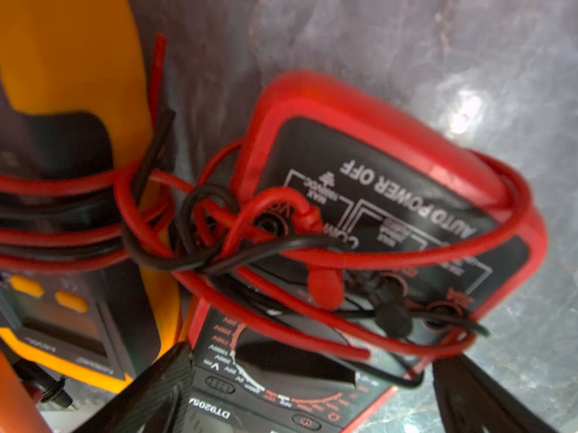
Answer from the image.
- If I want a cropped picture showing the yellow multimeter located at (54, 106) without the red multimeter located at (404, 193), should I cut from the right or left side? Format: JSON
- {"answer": "right"}
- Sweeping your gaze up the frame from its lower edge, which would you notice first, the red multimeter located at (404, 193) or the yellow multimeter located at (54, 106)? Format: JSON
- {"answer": "the red multimeter"}
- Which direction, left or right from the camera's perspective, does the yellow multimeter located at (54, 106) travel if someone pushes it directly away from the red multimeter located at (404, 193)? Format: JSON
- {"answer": "left"}
